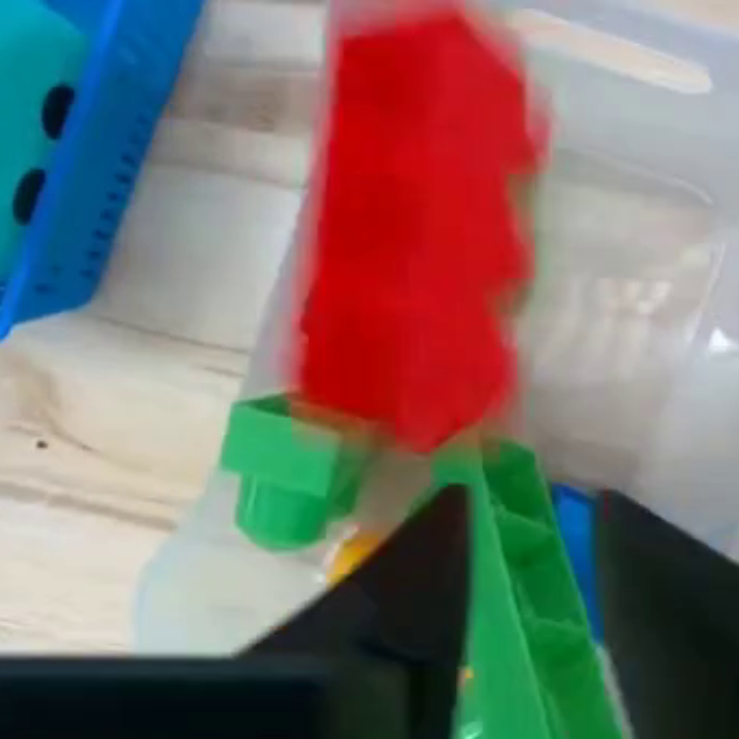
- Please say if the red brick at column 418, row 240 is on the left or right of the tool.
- left
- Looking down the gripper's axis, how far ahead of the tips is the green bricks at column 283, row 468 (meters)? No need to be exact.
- 0.08 m
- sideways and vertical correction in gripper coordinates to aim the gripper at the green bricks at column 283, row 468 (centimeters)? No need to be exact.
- 6 cm left and 3 cm down
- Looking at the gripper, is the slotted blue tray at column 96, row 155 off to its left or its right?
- left
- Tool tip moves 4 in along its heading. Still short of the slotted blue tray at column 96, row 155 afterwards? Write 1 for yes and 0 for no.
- 1
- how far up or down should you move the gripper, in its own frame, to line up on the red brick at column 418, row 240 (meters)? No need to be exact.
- 0.03 m up
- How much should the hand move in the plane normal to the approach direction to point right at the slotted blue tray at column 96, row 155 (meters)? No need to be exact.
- 0.13 m left and 0.05 m up
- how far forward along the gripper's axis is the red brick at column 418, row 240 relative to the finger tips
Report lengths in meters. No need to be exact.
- 0.07 m
